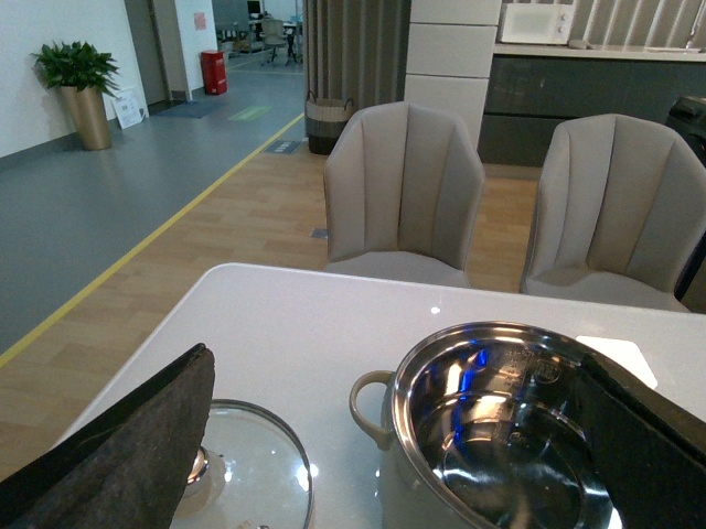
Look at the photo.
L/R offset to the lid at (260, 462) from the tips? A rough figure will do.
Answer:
It comes to 11 cm left.
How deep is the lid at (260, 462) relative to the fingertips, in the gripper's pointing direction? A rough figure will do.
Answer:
Close to 24 cm.
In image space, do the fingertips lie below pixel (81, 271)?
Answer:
Yes.
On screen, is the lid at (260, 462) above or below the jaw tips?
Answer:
In the image, the lid at (260, 462) is below the jaw tips.
